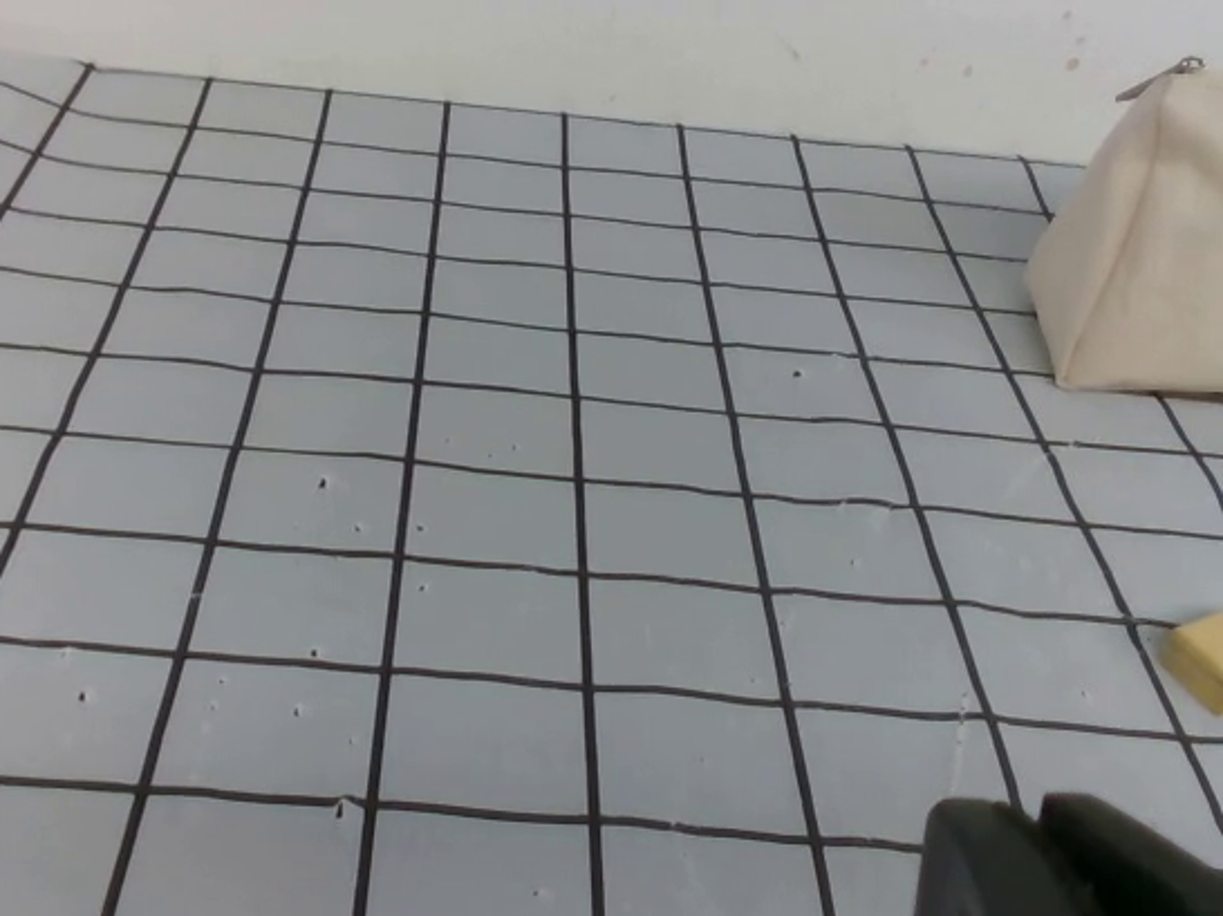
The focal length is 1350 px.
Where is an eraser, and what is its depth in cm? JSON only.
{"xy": [1201, 657], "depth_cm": 34.8}
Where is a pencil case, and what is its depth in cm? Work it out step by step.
Pixel: (1132, 247)
Edges: (1123, 117), (1123, 390)
Size in pixels = 390 - 117 = 273 px
Actual size ~ 8.6 cm
Depth = focal length * actual size / size in pixels = 1350 * 8.6 / 273 = 42.5 cm
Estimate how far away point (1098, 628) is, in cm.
36.2
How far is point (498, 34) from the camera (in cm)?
56.1
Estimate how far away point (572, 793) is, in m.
0.304
